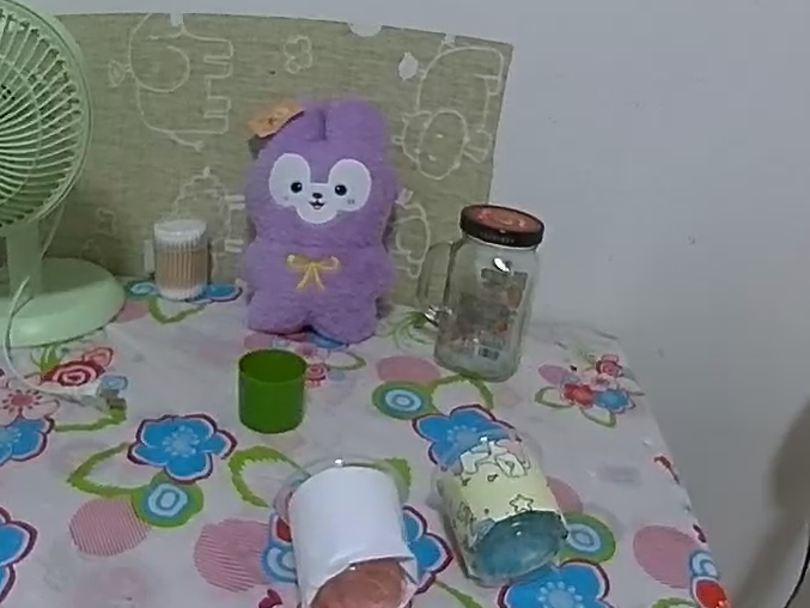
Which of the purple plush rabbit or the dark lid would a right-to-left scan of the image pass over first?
the dark lid
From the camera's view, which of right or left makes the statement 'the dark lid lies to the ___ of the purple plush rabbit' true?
right
